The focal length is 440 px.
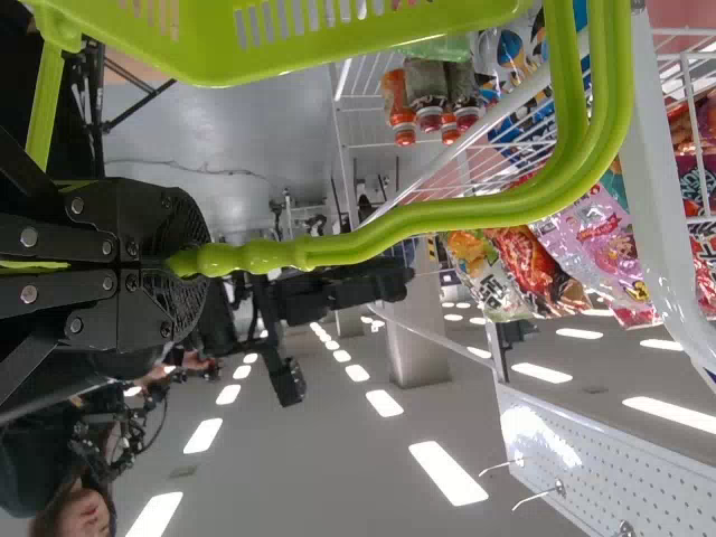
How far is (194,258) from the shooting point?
0.548ft

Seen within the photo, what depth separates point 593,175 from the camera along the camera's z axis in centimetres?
12.9

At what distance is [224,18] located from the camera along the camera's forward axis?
0.264 m

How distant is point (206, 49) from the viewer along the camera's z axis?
265 millimetres

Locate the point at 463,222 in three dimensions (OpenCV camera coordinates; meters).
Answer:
(0.036, -0.014, 0.147)

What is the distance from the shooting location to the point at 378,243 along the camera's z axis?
6.12 inches

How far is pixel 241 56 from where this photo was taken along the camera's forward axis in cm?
26.9

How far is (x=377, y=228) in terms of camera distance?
0.506 feet

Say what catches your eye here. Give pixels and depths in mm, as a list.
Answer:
- handle [448, 216]: 147 mm

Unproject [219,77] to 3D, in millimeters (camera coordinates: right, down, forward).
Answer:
(-85, -115, 269)

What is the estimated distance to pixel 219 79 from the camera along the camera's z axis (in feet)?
0.884
